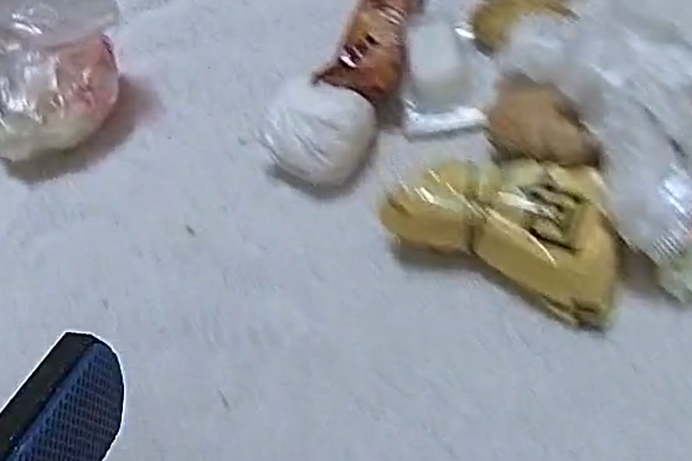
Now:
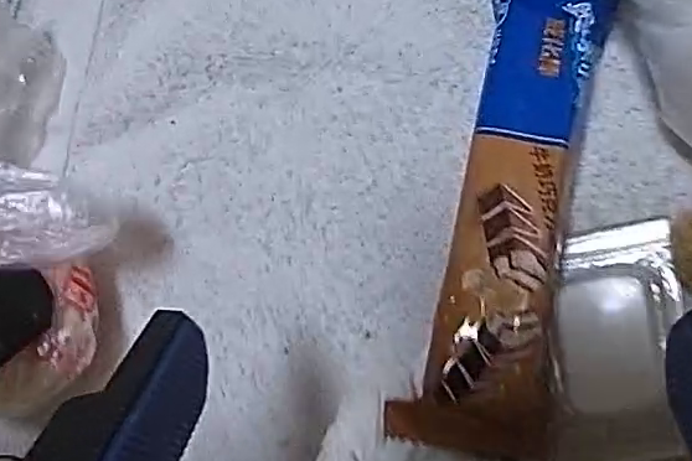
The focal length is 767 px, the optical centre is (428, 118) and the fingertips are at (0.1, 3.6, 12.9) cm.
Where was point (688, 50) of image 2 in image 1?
out of view
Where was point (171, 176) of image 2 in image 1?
[194, 16]
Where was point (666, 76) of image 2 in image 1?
out of view
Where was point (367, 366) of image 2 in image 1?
[300, 75]
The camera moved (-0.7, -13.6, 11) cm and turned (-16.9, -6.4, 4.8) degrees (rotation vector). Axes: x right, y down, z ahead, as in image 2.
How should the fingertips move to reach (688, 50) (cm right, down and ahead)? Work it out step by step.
Same point in image 1: out of view, so can't triangulate
Estimated depth ≈ 11.8 cm
Right of the camera ≈ 4.2 cm
Down from the camera ≈ -1.1 cm
From the fingertips = (right, down, depth) - fingertips = (4.2, -1.1, 11.8) - (0.1, 3.6, 12.9) = (4.1, -4.7, -1.1) cm
Between the fingers? no
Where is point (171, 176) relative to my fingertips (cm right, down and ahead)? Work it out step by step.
Same point in image 1: (194, 16)
Lens distortion: small
With the camera's turn undone = (194, 16) rotated by (16.9, 6.4, -4.8) degrees = (252, -206)
Disparity in y = -206 - 176 = -382 px
Pixels from centre = -206 - 118 = -324 px
Depth = (focal length · move down - pixels from centre · move ahead) / disparity = (767 · (-13.6) - (-324) · 11) / (-382) = (-10431.2 - (-3564)) / (-382) = -6867.2 / (-382) = 18.0 cm
Right of the camera ≈ -6.3 cm
Down from the camera ≈ 1.4 cm
From the fingertips = (right, down, depth) - fingertips = (-6.3, 1.4, 18.0) - (0.1, 3.6, 12.9) = (-6.4, -2.2, 5.1) cm
Between the fingers? no
